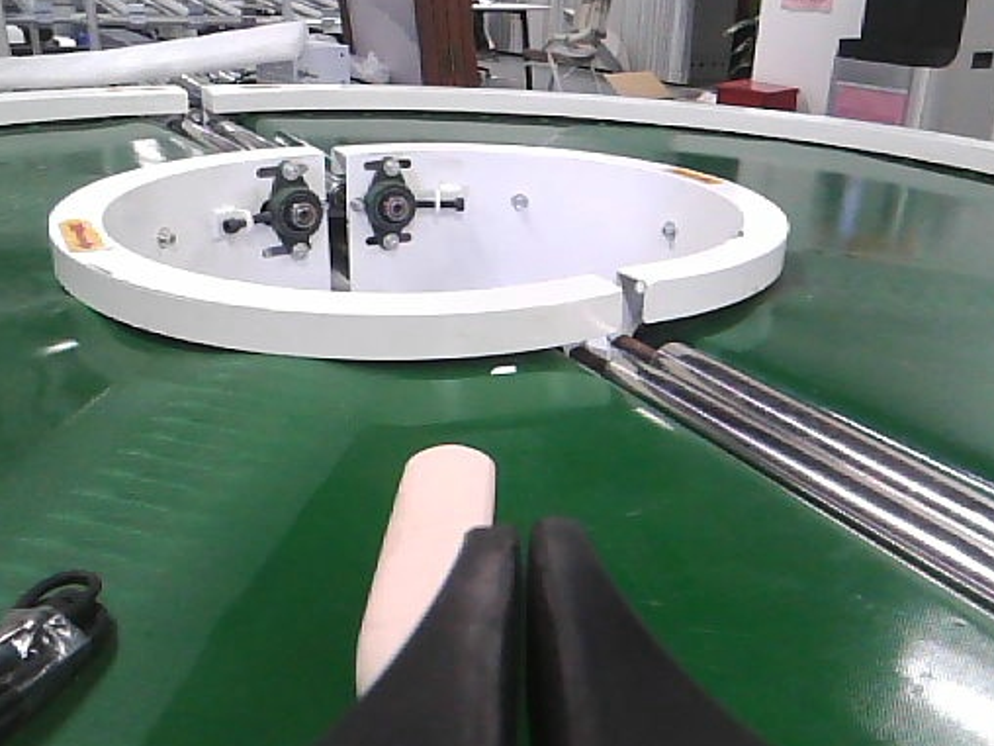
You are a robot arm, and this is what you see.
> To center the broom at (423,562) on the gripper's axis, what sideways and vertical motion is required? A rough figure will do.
Left: 3 cm, down: 11 cm
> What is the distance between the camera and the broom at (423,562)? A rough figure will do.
Roughly 33 cm
